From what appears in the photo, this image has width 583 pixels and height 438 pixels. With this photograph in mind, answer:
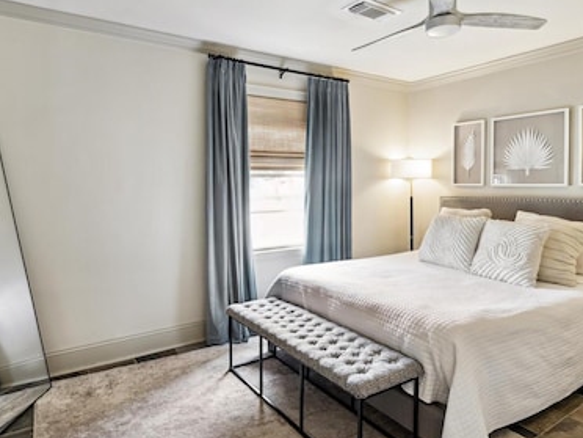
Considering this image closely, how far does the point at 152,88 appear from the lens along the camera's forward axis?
351 centimetres

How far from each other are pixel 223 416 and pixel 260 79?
2.88m

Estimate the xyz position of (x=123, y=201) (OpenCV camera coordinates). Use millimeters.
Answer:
(-1333, -143, 3452)

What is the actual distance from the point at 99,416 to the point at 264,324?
1116mm

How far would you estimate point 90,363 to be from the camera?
3.39 m

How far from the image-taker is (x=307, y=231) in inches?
176

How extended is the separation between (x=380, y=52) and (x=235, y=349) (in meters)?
2.95

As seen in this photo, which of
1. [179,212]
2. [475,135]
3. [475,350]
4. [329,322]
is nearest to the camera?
[475,350]

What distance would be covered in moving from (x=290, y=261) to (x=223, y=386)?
1.64 meters

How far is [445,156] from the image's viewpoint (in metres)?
4.92

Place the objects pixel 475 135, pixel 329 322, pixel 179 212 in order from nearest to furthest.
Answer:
1. pixel 329 322
2. pixel 179 212
3. pixel 475 135

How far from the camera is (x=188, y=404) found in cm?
286

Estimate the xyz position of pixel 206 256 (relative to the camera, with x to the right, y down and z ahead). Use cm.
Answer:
(-75, 32, 384)

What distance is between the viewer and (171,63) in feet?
11.8

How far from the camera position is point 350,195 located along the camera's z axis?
4.73 metres

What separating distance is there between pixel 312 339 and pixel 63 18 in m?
2.82

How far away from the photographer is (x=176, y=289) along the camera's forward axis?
12.3ft

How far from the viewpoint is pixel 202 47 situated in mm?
3701

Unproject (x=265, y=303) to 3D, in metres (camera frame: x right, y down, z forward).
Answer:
(-0.19, 0.62, 3.29)

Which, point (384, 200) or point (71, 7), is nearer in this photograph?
point (71, 7)

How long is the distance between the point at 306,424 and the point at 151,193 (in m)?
2.09

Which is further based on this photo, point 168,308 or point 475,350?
point 168,308
